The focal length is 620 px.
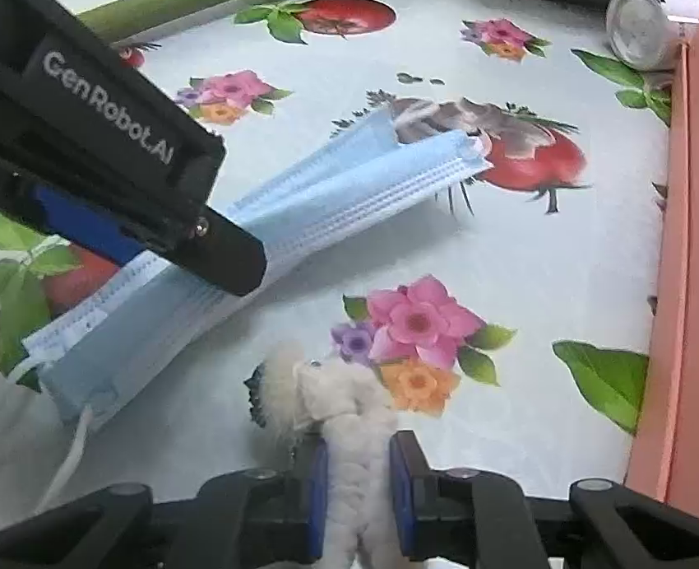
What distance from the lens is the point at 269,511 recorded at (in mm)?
98

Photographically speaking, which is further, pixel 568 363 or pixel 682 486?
pixel 568 363

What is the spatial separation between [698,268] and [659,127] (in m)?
0.177

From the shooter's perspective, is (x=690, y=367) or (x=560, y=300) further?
(x=560, y=300)

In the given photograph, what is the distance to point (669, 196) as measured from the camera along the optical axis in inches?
10.40

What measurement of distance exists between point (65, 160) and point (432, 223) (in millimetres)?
168

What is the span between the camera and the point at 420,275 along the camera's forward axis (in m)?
0.233

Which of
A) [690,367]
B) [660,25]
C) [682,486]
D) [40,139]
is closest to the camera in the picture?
[40,139]

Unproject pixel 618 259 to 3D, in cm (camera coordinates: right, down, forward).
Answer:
(11.5, -1.1, 24.4)

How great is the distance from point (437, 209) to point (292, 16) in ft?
0.696

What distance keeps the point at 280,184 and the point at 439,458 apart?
4.45 inches

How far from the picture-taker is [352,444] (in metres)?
0.142

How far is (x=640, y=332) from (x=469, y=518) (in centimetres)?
15.2

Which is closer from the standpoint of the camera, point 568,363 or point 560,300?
point 568,363

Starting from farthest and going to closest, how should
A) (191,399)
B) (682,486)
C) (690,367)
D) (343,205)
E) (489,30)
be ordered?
(489,30)
(343,205)
(191,399)
(690,367)
(682,486)

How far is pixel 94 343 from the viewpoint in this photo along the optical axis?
177 millimetres

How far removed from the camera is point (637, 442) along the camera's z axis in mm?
180

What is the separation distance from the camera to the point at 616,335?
215mm

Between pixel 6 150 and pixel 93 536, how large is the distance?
0.260ft

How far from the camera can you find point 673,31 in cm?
33.3

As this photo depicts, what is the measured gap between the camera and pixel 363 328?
214 mm

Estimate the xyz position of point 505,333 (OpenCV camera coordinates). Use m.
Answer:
(0.056, 0.017, 0.214)

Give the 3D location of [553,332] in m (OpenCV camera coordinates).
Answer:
(0.075, 0.017, 0.216)
